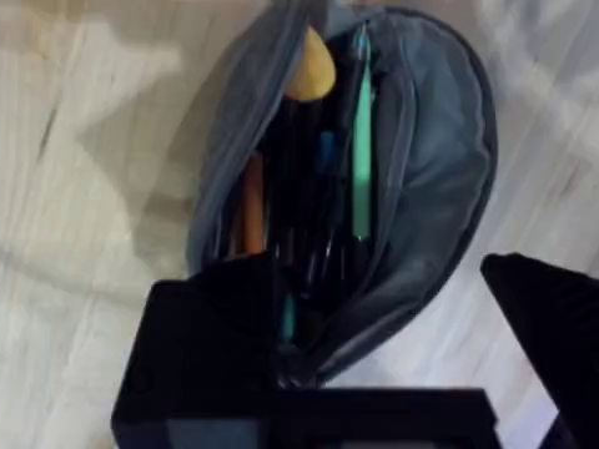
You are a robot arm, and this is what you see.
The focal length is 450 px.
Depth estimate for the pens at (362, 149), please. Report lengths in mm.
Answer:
250 millimeters.
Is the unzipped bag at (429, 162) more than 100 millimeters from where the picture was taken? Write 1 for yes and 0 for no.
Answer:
1
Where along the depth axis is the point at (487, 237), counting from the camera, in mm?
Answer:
332 millimeters.
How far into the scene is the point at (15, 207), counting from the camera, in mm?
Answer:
236 millimeters.
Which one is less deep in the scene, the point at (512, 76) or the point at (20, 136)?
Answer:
The point at (20, 136).
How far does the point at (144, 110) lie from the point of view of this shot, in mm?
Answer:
241 millimeters.
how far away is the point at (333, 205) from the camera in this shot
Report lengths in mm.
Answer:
256 millimeters.
